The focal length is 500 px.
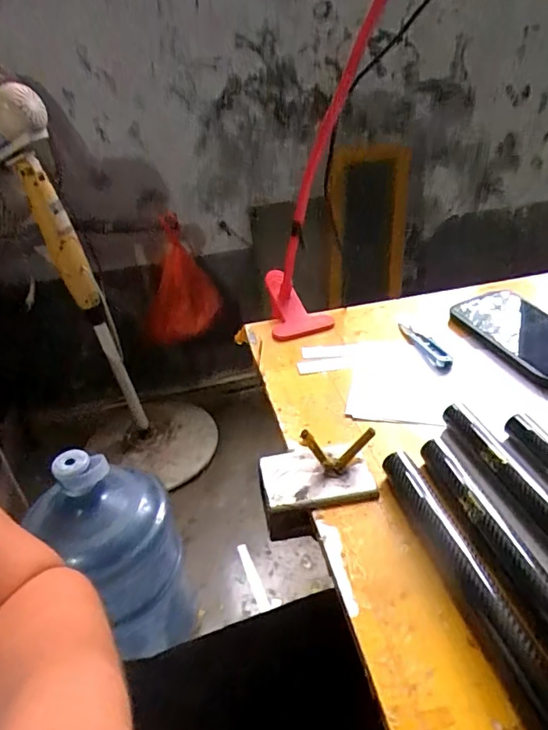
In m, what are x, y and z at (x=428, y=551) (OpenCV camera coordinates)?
(0.100, 0.121, 0.325)

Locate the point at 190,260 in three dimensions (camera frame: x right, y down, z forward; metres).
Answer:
(-0.244, -0.308, 1.479)

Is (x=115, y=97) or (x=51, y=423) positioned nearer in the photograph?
(x=115, y=97)

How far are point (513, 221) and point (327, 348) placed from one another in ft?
4.955

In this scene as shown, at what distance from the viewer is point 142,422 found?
1437 mm

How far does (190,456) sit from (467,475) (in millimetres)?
1114

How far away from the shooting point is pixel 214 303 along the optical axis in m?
1.544

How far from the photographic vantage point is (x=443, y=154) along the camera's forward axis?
1.674 metres

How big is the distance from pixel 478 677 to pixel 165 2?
1520mm

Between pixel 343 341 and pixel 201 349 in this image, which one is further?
pixel 201 349

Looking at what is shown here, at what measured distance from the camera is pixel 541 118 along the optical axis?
156.1 cm

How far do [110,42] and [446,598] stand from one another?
1406 millimetres

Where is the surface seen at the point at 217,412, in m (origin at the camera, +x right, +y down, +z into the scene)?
(-0.190, 0.161, 1.688)

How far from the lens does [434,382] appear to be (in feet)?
1.569

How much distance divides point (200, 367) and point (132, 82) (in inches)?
33.13

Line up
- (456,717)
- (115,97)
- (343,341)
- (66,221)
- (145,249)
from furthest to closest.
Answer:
(145,249), (115,97), (66,221), (343,341), (456,717)

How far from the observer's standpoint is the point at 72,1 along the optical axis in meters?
1.173

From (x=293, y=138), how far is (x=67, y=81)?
1.947ft

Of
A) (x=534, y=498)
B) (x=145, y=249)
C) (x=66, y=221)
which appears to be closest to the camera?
(x=534, y=498)

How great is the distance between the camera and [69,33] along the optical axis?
120.8 centimetres

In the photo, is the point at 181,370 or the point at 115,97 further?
the point at 181,370

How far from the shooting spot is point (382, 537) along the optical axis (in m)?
0.338

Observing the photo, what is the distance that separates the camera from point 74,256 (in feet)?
3.757
